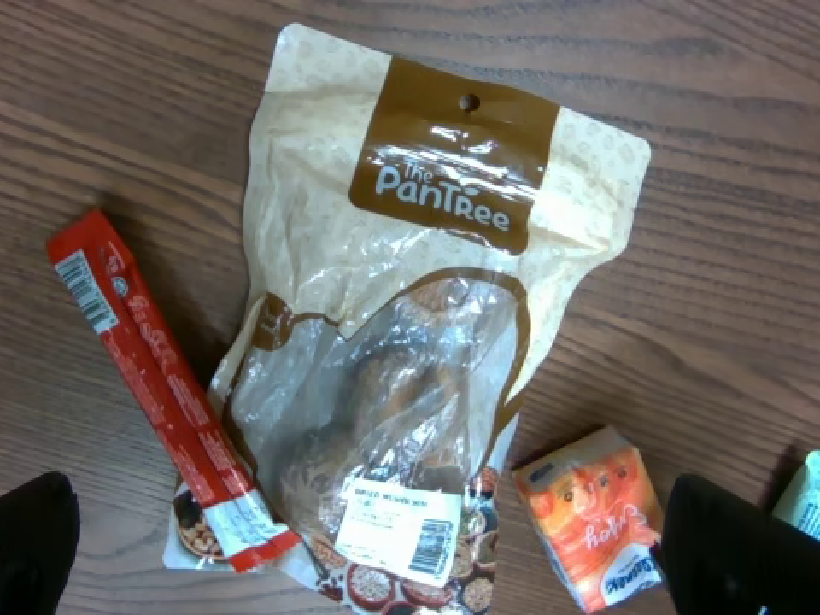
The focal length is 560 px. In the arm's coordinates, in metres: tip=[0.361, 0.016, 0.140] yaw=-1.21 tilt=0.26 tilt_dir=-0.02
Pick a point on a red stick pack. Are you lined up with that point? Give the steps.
Red stick pack: pixel (86, 250)
Where the gripper would land: (331, 330)
Gap right in the image ≈ -0.094 m
Gap up in the image ≈ 0.029 m
Image right, in the arm's axes = (cos(yaw), sin(yaw)) = (cos(-1.21), sin(-1.21)) = (0.353, -0.936)
Image up, in the arm's axes = (-sin(yaw), cos(yaw)) = (0.936, 0.353)
Move = gap right × image right + gap up × image up = -0.094 × (0.353, -0.936) + 0.029 × (0.936, 0.353) = (-0.006, 0.098) m
New position = tip + move = (0.361, 0.016) + (-0.006, 0.098) = (0.355, 0.114) m
Length of the move = √((-0.006)² + 0.098²) = 0.098 m
Lined up (within 0.02 m)? 0.098 ≥ 0.02, so no
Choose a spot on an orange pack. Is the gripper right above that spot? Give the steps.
Orange pack: pixel (585, 486)
Where the gripper would land: (331, 330)
Gap right in the image ≈ 0.110 m
Gap up in the image ≈ -0.074 m
Image right, in the arm's axes = (cos(yaw), sin(yaw)) = (cos(-1.21), sin(-1.21)) = (0.353, -0.936)
Image up, in the arm's axes = (-sin(yaw), cos(yaw)) = (0.936, 0.353)
Move = gap right × image right + gap up × image up = 0.110 × (0.353, -0.936) + (-0.074) × (0.936, 0.353) = (-0.030, -0.129) m
New position = tip + move = (0.361, 0.016) + (-0.030, -0.129) = (0.331, -0.113) m
Length of the move = √((-0.030)² + (-0.129)²) = 0.132 m
Lined up (within 0.02 m)? 0.132 ≥ 0.02, so no
